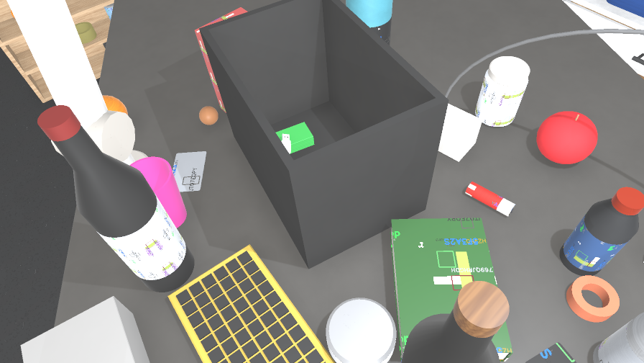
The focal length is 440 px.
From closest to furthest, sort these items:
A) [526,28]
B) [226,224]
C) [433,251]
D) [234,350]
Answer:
[234,350], [433,251], [226,224], [526,28]

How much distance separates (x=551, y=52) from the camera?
87.3 centimetres

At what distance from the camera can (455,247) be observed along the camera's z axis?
584 mm

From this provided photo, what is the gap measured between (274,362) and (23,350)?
11.53 inches

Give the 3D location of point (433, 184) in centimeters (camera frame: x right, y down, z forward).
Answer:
(17.7, 0.5, 69.4)

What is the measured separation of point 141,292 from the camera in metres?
0.614

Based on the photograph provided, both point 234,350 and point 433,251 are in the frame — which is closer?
point 234,350

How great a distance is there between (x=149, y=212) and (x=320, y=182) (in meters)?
0.199

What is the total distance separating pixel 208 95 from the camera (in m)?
0.863

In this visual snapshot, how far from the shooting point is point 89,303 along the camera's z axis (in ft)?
1.998

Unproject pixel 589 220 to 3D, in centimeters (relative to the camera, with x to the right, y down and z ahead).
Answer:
(32.2, 4.6, 52.5)

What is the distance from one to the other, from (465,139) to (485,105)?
0.101 m

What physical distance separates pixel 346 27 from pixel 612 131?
0.487 m

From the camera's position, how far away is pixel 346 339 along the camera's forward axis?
0.520 metres

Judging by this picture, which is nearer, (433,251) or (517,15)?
(433,251)

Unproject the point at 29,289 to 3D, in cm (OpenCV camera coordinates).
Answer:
(-96.4, 35.6, 144.0)

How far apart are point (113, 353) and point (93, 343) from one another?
0.032m

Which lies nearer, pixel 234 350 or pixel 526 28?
pixel 234 350

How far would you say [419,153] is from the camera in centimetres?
54.2

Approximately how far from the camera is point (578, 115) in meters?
0.645

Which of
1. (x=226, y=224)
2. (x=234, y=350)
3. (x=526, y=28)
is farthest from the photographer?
(x=526, y=28)

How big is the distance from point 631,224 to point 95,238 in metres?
0.724

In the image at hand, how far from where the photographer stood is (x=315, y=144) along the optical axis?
760mm
